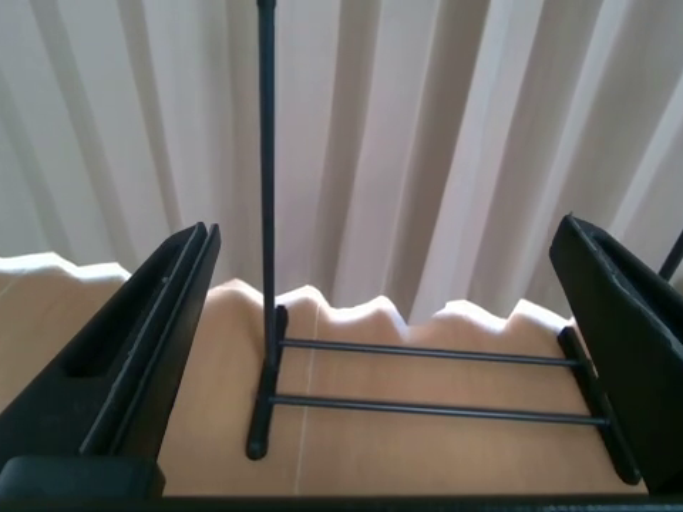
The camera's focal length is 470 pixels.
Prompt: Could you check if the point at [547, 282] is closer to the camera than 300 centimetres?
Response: Yes.

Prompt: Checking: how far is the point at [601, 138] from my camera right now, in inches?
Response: ~39.1 inches.

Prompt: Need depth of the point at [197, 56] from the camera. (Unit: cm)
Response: ~91.5 centimetres.

